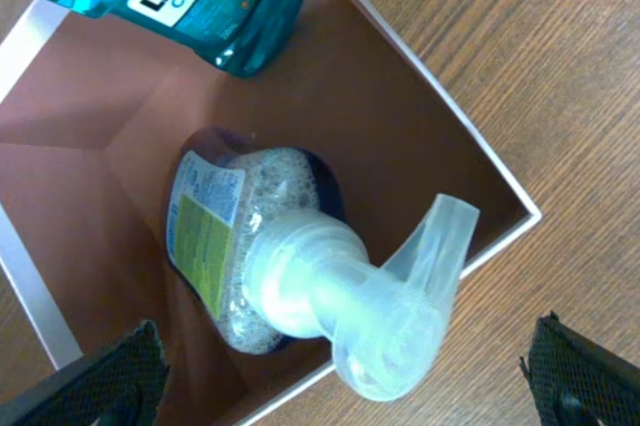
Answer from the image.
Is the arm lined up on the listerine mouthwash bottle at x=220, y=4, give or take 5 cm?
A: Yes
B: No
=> B: No
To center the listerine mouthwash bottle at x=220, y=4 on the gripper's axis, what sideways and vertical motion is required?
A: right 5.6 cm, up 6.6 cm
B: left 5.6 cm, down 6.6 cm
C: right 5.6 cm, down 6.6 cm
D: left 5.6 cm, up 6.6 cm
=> D: left 5.6 cm, up 6.6 cm
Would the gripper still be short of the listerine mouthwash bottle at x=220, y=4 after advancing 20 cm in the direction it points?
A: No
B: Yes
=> A: No
